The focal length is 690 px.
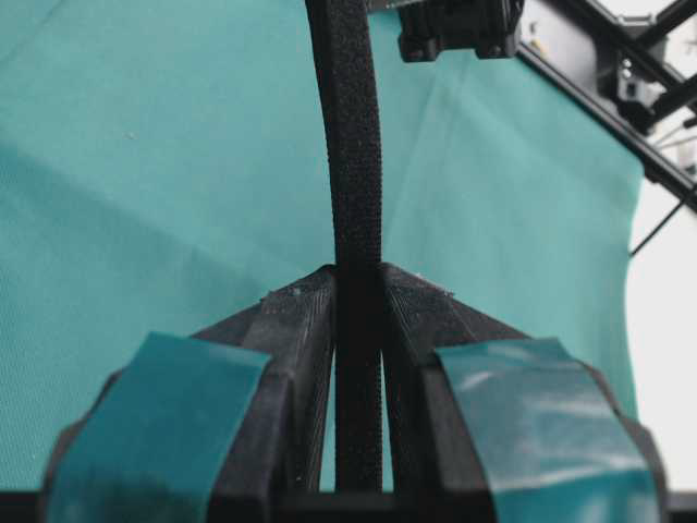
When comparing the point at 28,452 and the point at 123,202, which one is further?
the point at 123,202

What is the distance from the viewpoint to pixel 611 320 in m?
0.582

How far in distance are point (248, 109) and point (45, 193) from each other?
0.158m

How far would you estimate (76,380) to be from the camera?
0.326 metres

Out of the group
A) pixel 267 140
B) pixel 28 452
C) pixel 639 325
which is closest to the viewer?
pixel 28 452

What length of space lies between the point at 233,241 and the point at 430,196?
0.603ft

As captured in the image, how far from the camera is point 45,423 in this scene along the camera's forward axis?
1.016ft

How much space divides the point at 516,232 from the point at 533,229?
2.4 centimetres

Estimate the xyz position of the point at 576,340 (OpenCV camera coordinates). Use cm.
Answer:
(18.9, 6.6, 54.6)

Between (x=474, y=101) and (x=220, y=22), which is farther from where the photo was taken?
(x=474, y=101)

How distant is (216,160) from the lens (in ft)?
1.426

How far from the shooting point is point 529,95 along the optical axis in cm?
68.3

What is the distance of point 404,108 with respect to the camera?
0.566 meters

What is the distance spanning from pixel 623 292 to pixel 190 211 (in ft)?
1.312

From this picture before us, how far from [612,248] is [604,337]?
4.15 inches

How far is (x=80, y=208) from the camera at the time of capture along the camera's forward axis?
0.368 metres

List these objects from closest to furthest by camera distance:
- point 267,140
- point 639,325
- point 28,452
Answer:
point 28,452, point 267,140, point 639,325

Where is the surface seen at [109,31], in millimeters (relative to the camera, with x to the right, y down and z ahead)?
(-144, -142, 437)

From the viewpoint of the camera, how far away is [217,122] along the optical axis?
450 millimetres

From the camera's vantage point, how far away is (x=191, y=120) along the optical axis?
0.439m

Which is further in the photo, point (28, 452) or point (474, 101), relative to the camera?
point (474, 101)

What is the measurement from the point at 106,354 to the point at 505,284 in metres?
0.311

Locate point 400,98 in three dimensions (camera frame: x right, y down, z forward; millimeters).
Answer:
(52, -130, 569)
